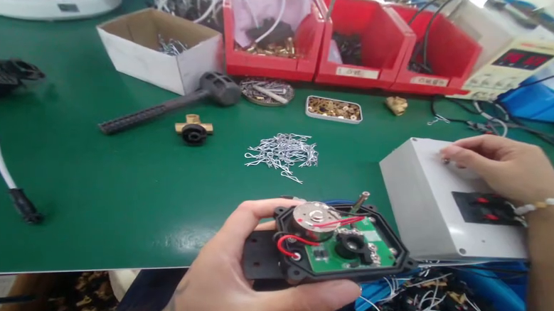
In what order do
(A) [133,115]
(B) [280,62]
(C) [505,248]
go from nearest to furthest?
(C) [505,248] → (A) [133,115] → (B) [280,62]

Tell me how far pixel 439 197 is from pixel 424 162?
0.209 feet

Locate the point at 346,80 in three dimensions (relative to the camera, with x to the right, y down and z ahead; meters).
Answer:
(0.131, -0.181, 0.478)

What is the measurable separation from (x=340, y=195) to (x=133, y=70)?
0.416m

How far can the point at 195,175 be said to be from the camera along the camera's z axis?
310mm

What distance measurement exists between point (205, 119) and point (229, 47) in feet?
0.538

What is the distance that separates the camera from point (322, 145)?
377mm

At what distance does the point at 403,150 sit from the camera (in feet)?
1.045

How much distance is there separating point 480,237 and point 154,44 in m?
0.617

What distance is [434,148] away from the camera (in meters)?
0.303

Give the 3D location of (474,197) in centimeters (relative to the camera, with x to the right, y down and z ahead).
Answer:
(21.4, 6.2, 23.8)

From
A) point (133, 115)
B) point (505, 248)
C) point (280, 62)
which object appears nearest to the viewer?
point (505, 248)

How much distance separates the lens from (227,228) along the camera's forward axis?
12.0cm

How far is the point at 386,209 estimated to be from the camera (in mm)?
307

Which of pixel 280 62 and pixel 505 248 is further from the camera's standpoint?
pixel 280 62

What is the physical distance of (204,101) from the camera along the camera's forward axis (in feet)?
1.295

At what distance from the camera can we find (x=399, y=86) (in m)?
0.497

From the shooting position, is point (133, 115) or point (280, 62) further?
point (280, 62)

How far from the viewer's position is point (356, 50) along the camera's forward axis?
1.994 feet

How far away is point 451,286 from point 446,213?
863mm

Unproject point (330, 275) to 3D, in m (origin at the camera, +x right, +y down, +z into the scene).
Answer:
(0.024, 0.072, 0.089)

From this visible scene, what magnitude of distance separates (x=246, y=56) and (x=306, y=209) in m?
0.405
